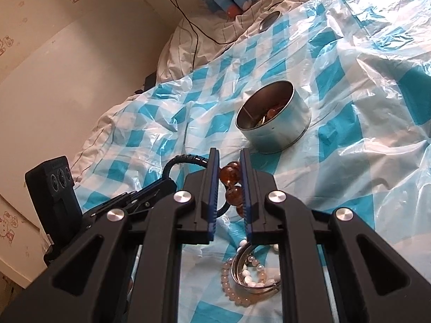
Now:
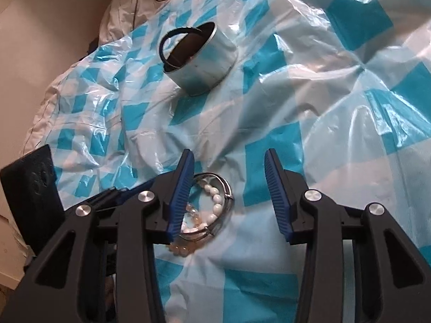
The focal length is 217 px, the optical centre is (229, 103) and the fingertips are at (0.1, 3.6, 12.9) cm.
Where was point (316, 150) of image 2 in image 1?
[386, 222]
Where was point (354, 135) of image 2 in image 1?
[419, 211]
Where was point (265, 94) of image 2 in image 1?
[343, 166]
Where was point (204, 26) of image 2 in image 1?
[280, 85]
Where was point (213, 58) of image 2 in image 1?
[289, 121]
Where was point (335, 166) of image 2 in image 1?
[401, 237]
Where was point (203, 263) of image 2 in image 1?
[268, 315]
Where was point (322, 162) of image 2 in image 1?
[391, 234]
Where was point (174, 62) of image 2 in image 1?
[247, 117]
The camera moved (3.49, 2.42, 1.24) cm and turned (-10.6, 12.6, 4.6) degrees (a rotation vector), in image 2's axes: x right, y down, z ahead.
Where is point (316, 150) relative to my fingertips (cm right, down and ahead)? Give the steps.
In image 1: (386, 222)
Lens distortion: too large to triangulate
Depth by eye: about 13.3 cm
Right of the camera: about 5.8 cm
Down from the camera: about 3.1 cm
From the fingertips = (right, down, depth) - fingertips = (5.8, 3.1, 13.3) - (0.1, 3.6, 12.9) = (5.7, -0.5, 0.4) cm
Would closing now pinch that exact spot? no
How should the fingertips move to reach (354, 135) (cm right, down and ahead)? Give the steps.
In image 1: (419, 211)
Lens distortion: too large to triangulate
Depth by eye: about 11.7 cm
Right of the camera: about 7.7 cm
Down from the camera: about 2.0 cm
From the fingertips = (right, down, depth) - fingertips = (7.7, 2.0, 11.7) - (0.1, 3.6, 12.9) = (7.6, -1.6, -1.2) cm
Would closing now pinch that exact spot? no
